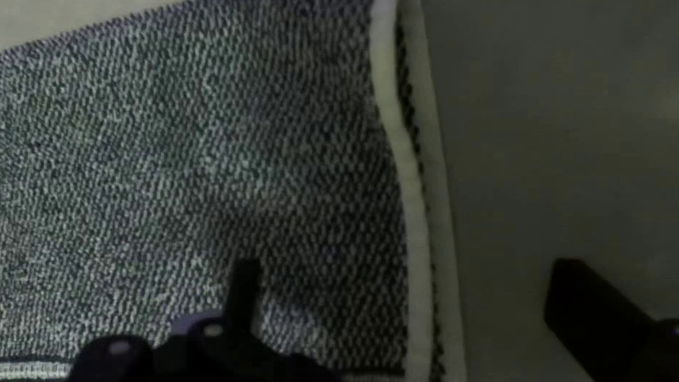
- Please tell me the depth of the towel near <135, 174> as seen from the camera.
A) 31.4 cm B) 19.3 cm
- B) 19.3 cm
- In this photo, does the spot at <166, 29> lie less than 8 cm from the point the shot was taken from?
A) Yes B) No
- B) No
- So how far is the spot at <279, 69> from the towel near <135, 174>?
A) 1.4 cm B) 0.7 cm C) 6.7 cm D) 3.1 cm
- C) 6.7 cm
- The spot at <279, 69> is how far from the camera?
A) 17.8 cm B) 33.4 cm
- A) 17.8 cm
- At what distance from the camera does the spot at <594, 105> appear?
A) 16.1 cm B) 8.8 cm
- A) 16.1 cm
- Is it the spot at <134, 352> or the spot at <69, 300> that's closer to the camera?
A) the spot at <134, 352> B) the spot at <69, 300>
- A) the spot at <134, 352>
